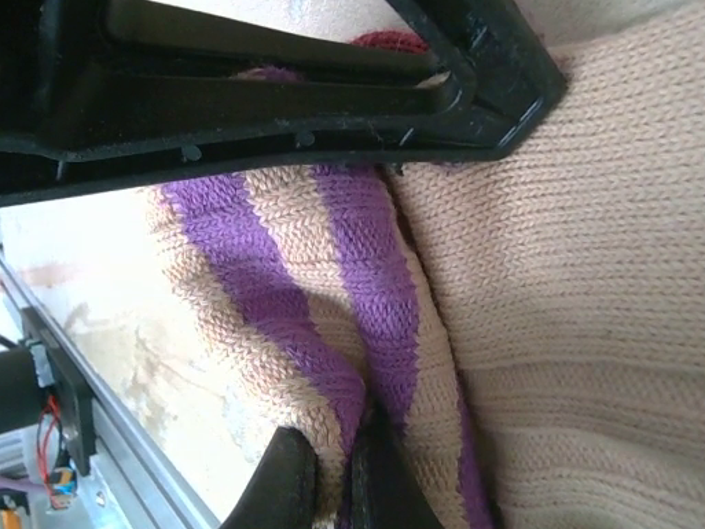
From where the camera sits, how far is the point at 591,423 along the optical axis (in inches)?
3.37

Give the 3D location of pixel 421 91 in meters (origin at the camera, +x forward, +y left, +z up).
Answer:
(0.071, -0.009, 0.023)

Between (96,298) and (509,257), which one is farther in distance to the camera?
(96,298)

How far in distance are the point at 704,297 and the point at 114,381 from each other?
300 mm

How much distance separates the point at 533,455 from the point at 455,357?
0.02m

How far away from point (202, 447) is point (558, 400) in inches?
6.38

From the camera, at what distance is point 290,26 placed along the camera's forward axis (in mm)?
128

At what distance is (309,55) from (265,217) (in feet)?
0.08

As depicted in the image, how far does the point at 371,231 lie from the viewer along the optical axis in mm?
86

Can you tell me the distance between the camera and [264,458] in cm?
7.2

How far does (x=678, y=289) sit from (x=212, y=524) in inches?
7.99

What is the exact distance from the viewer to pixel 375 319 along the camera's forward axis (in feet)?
0.28

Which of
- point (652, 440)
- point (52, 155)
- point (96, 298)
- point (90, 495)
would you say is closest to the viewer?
point (52, 155)

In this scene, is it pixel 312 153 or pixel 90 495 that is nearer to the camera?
pixel 312 153

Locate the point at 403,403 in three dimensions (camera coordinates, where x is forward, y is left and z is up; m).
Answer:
(0.086, -0.008, -0.022)

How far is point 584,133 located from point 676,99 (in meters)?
0.01

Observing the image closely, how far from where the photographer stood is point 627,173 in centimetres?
7.5

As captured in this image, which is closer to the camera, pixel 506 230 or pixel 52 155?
pixel 52 155

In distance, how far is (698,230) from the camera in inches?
2.76

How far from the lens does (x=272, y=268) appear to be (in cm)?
8.7

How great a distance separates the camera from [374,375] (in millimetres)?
88

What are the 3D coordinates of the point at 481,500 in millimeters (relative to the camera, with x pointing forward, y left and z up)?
(92, -21, -39)

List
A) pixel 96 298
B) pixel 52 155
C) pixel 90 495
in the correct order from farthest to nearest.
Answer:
pixel 90 495 > pixel 96 298 > pixel 52 155
